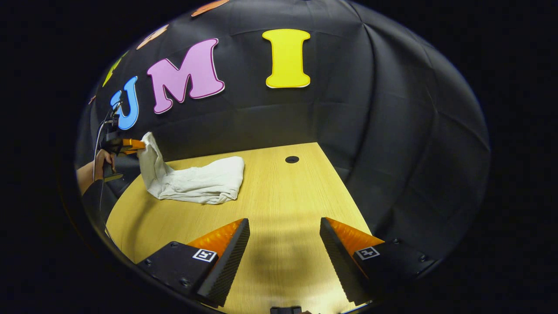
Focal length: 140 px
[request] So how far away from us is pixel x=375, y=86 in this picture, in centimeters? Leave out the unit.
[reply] 39.5
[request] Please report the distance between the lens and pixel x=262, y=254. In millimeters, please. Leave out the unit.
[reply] 225
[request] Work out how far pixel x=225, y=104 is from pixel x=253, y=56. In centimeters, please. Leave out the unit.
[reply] 24.2
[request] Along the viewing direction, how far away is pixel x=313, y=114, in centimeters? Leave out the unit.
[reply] 54.9
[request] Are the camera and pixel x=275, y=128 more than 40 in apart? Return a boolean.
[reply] False
